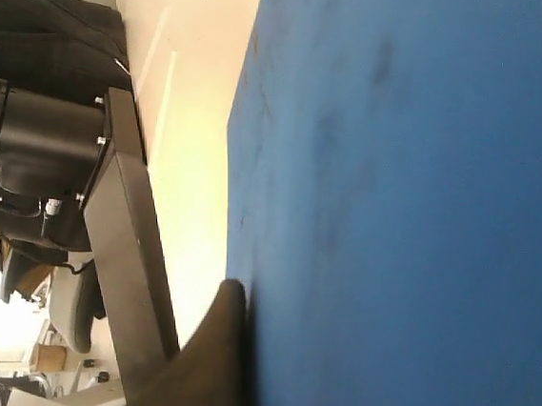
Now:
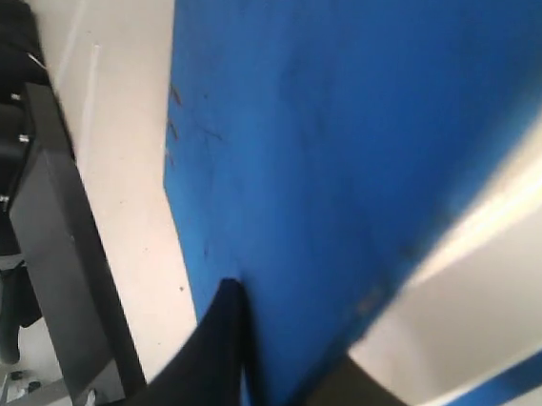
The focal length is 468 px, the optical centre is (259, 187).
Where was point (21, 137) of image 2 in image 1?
[99, 139]
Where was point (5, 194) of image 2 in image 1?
[81, 193]
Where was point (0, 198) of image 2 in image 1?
[76, 197]
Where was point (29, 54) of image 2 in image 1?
[115, 60]
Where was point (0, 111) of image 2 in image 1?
[82, 114]
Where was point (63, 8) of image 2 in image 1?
[149, 16]
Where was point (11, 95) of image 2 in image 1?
[95, 99]
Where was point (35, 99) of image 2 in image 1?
[116, 103]
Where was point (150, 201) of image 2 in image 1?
[210, 212]
